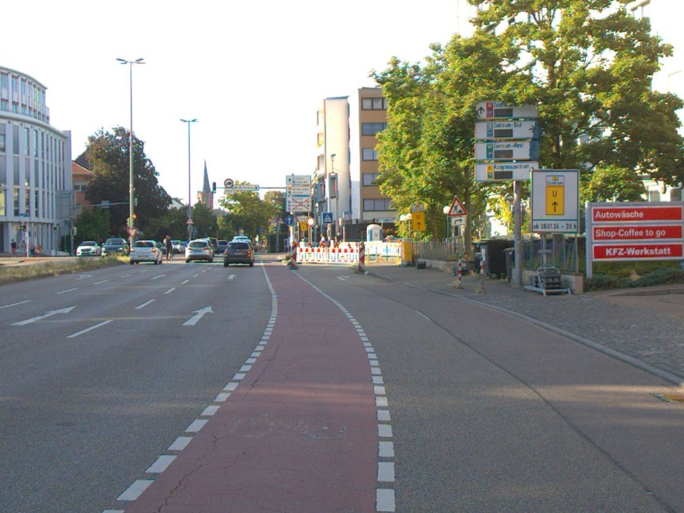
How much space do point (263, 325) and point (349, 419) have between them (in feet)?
28.1

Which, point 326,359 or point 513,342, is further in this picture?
point 513,342

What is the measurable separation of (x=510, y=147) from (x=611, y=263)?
14.3 ft

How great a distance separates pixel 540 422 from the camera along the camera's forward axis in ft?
26.5

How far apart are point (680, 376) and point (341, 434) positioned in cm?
503

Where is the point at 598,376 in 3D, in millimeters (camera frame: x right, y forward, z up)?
(2938, 10717, -1305)

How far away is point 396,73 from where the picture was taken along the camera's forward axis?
41579mm

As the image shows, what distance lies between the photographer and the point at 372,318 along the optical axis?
18.0 m

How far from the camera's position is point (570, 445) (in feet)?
23.2

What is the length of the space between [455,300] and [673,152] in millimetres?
11686

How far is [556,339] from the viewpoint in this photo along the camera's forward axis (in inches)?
576

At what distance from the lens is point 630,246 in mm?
23866

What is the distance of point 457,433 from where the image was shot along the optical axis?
24.8 feet

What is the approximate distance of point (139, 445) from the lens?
698 cm

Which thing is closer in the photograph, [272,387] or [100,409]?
[100,409]

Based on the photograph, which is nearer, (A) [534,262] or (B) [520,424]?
(B) [520,424]

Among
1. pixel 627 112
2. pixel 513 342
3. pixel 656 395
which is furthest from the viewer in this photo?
pixel 627 112

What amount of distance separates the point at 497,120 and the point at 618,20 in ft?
15.7

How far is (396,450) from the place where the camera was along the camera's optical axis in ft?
22.5

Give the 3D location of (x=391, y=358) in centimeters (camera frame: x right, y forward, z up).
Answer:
(64, 1210, -127)

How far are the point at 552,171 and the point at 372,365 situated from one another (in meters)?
14.3

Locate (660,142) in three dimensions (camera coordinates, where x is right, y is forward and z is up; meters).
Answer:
(8.85, 25.93, 3.03)

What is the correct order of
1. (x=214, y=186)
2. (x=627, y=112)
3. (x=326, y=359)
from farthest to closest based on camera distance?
1. (x=214, y=186)
2. (x=627, y=112)
3. (x=326, y=359)
